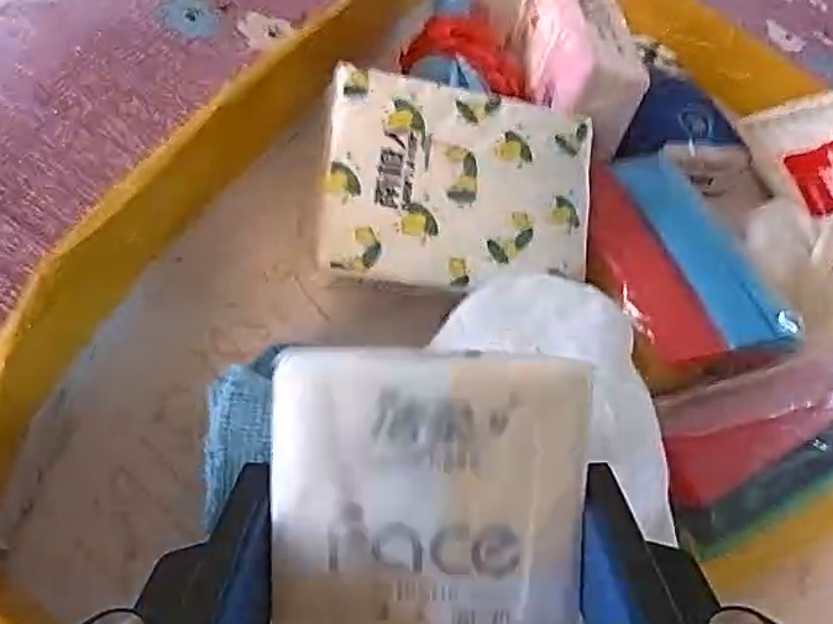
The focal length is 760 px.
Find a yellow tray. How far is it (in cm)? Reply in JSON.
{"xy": [135, 221], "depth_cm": 15.7}
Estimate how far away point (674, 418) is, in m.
0.176
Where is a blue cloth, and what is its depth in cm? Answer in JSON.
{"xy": [234, 419], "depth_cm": 13.7}
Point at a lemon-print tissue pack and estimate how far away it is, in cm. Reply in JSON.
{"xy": [450, 197], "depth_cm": 18.7}
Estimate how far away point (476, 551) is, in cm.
10.7
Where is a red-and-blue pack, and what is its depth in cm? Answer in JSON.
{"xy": [691, 258], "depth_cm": 20.8}
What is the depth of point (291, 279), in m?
0.190
